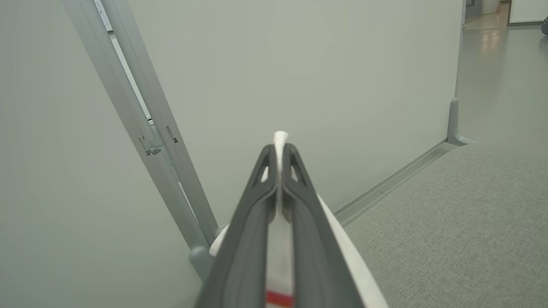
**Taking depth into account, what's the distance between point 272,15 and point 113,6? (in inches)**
10.7 inches

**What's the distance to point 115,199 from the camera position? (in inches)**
16.3 inches

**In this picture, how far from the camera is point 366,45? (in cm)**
58.7 centimeters

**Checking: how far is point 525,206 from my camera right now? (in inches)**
11.7 inches

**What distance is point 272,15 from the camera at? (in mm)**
451 millimeters

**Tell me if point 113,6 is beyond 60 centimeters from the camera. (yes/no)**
no

